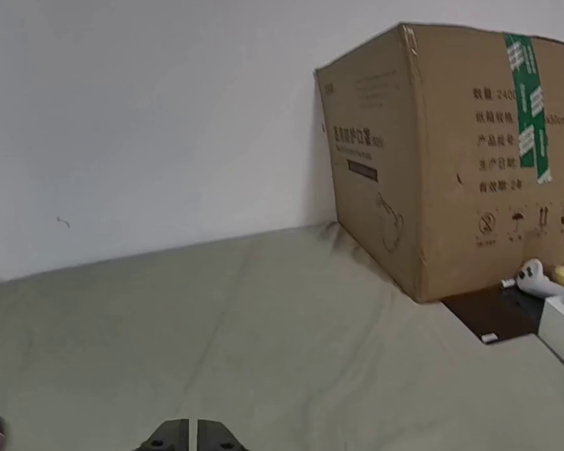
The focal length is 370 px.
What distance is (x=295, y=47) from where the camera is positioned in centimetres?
109.6

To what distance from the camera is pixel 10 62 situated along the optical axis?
92.9 centimetres

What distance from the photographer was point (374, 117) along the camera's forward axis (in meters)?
0.77

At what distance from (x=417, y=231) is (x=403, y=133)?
0.18 meters

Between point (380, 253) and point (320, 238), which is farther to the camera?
point (320, 238)

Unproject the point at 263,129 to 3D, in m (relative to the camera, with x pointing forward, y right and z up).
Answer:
(1.151, -0.050, 0.305)

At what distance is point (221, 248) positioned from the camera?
1.11m

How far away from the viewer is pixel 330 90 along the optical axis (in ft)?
3.41

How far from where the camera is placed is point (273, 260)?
3.165 feet

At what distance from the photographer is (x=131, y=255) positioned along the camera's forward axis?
116.0 centimetres

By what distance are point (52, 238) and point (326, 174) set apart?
3.221ft

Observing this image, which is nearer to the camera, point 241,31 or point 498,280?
point 498,280

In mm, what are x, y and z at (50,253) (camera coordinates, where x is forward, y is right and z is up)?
(1126, -825, -83)

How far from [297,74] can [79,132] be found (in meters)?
0.73

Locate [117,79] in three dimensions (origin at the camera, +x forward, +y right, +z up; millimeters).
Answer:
(1026, -493, 483)

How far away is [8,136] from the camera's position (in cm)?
99.2

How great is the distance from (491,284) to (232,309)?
21.49 inches

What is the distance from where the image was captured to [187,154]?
1.13 m

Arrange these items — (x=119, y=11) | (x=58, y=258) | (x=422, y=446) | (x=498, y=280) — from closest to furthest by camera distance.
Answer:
(x=422, y=446) → (x=498, y=280) → (x=119, y=11) → (x=58, y=258)

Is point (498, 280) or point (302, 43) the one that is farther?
point (302, 43)

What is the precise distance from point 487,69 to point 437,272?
386 mm

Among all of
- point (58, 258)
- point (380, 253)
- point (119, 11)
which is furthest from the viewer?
point (58, 258)

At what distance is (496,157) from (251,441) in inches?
24.76
